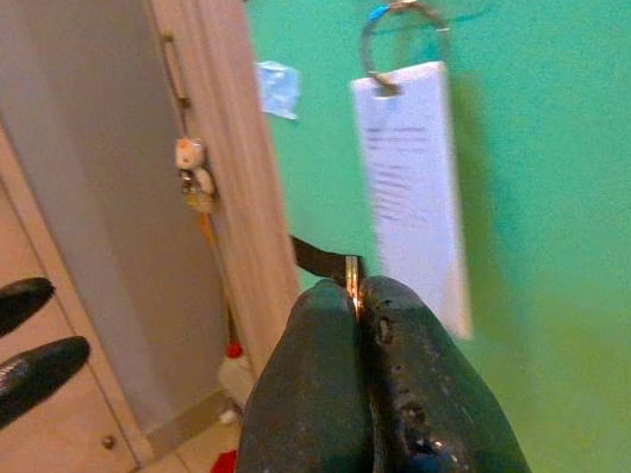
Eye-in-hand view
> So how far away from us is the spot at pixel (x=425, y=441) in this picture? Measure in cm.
5.7 centimetres
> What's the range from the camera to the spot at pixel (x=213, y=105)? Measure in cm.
65.0 centimetres
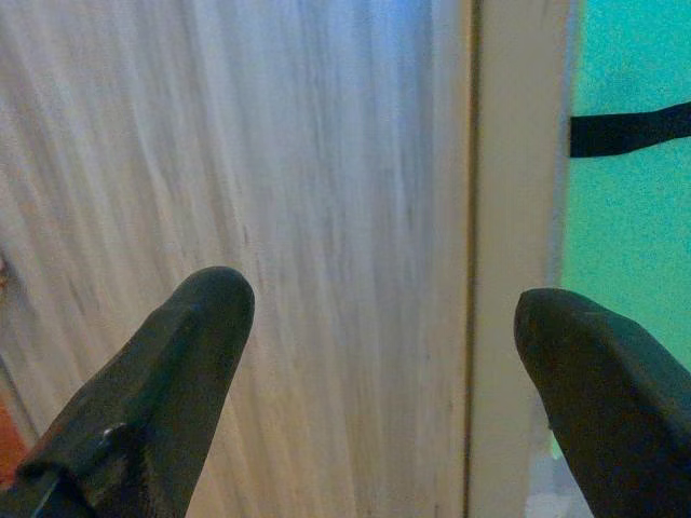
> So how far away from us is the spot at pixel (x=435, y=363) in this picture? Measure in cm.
44.2 centimetres
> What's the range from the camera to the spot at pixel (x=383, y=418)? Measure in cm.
47.9 centimetres
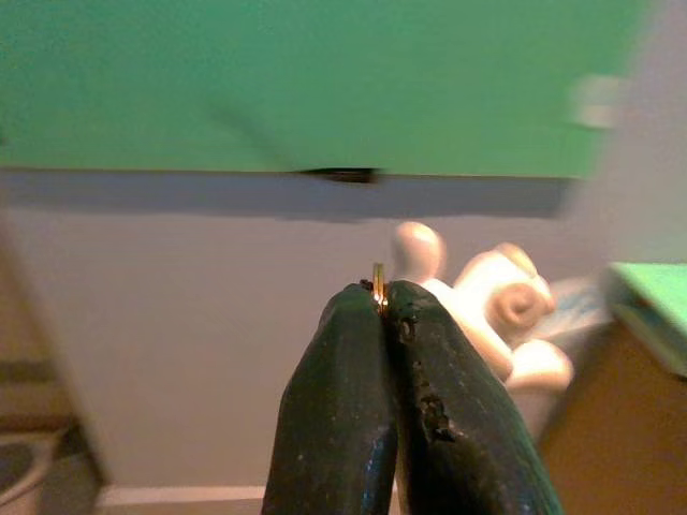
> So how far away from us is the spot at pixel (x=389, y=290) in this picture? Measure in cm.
8.5 centimetres
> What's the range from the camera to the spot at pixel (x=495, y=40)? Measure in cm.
37.1 centimetres
